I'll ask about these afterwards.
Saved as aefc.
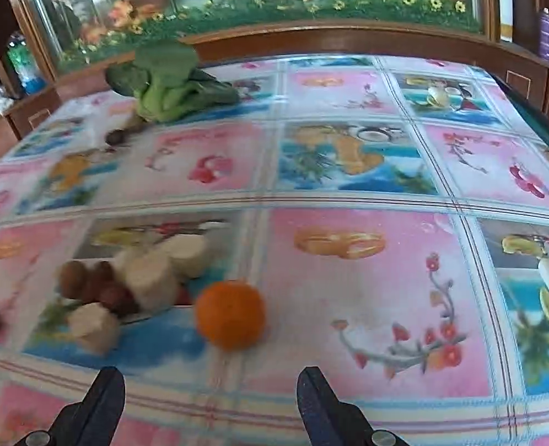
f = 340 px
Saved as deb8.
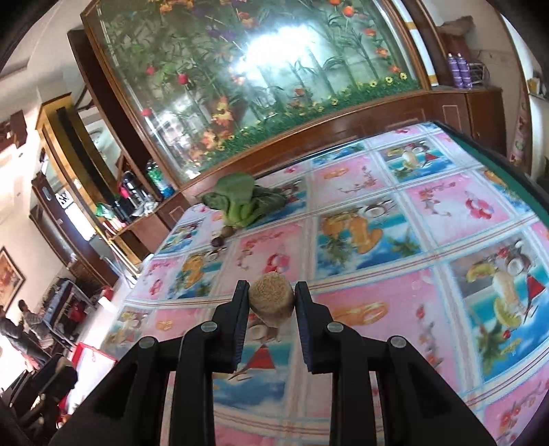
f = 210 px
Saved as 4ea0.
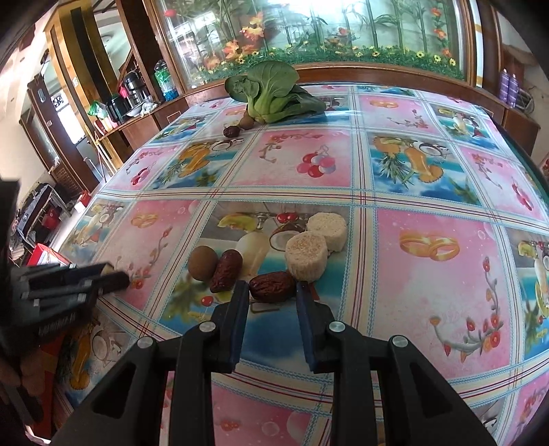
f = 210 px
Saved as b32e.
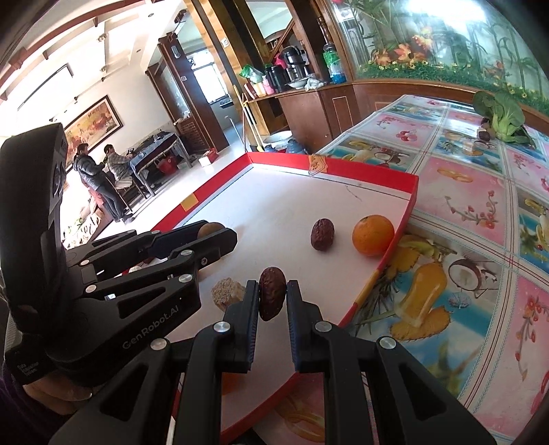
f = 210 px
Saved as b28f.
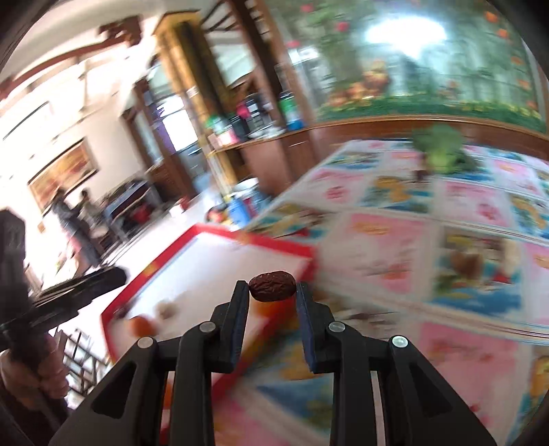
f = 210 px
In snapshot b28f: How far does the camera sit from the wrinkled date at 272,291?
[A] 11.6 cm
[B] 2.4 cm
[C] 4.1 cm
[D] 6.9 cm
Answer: [A] 11.6 cm
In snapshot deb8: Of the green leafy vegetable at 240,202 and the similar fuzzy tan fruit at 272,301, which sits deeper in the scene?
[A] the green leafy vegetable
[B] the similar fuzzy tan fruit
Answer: [A] the green leafy vegetable
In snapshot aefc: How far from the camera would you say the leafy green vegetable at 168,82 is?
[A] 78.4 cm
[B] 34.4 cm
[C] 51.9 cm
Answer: [B] 34.4 cm
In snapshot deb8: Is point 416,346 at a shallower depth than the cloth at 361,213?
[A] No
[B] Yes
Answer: [B] Yes
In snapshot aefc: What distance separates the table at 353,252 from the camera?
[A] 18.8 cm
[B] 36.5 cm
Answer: [A] 18.8 cm
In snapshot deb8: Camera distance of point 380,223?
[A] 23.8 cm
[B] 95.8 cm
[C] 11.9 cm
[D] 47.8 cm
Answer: [A] 23.8 cm
